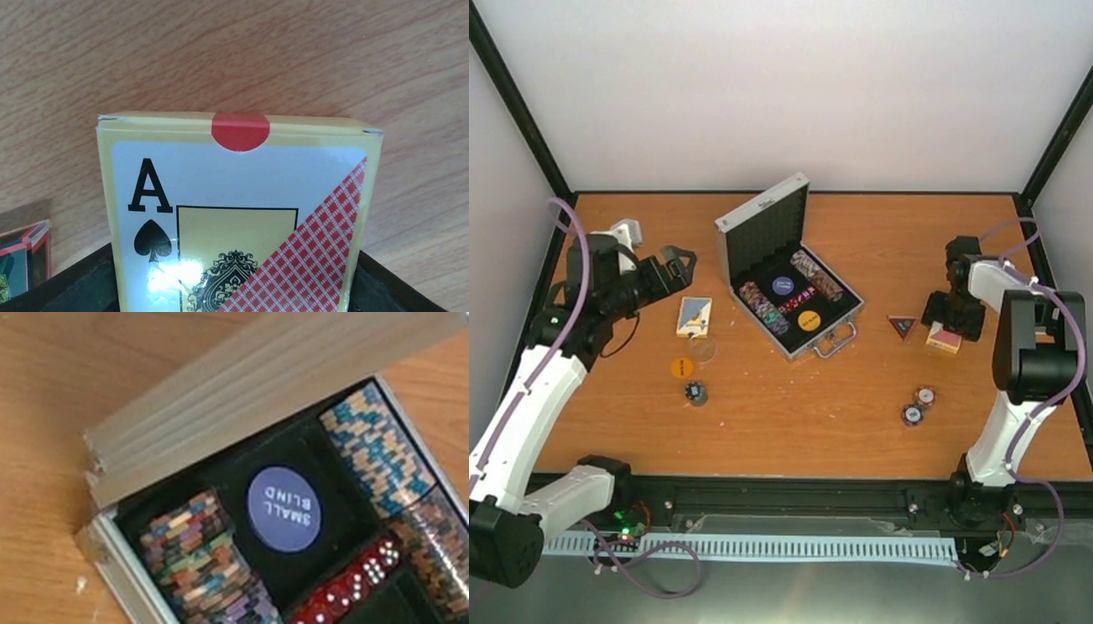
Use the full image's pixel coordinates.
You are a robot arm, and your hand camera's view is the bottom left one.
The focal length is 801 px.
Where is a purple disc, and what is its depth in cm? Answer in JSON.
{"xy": [282, 509], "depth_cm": 42.9}
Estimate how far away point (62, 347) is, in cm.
40.0
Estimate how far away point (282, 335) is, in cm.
23.4
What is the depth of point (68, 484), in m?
0.375
